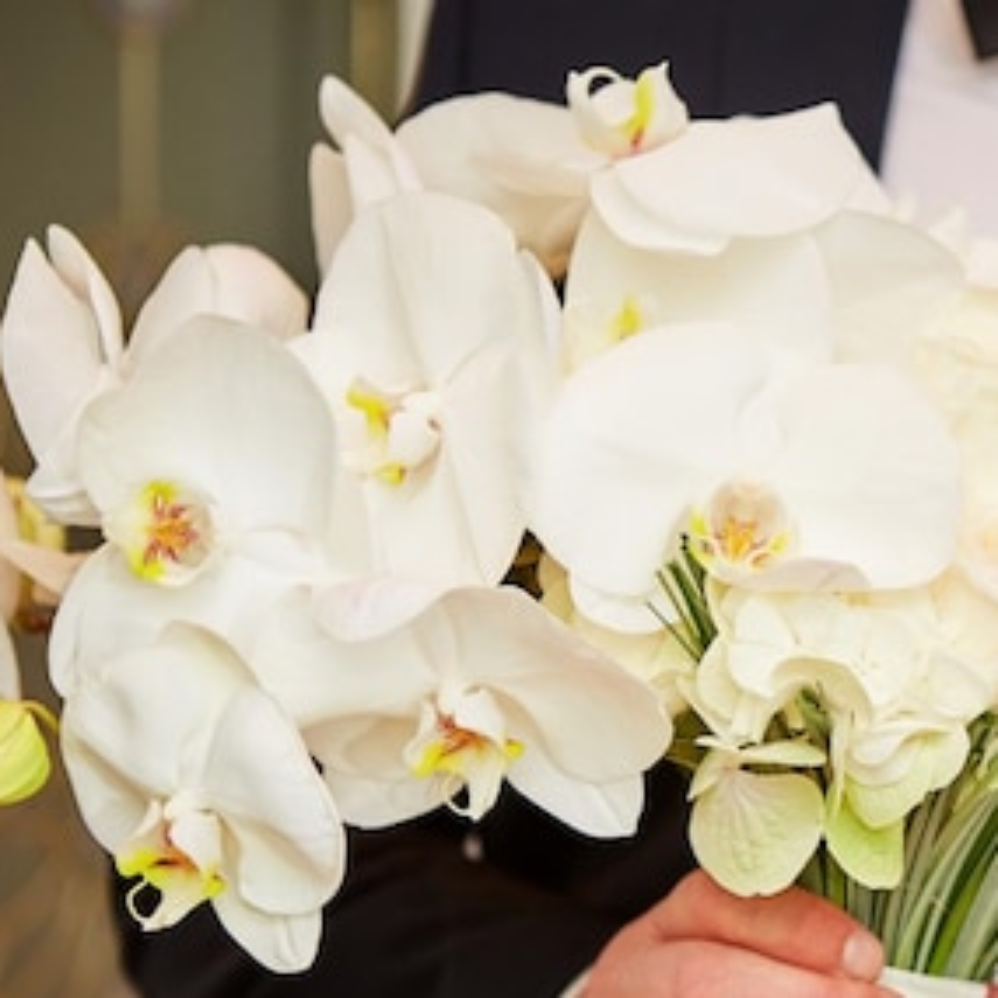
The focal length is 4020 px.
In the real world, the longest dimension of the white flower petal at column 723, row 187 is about 67 mm.
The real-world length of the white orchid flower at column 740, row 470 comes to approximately 99 mm.
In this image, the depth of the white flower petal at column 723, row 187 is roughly 983 mm.
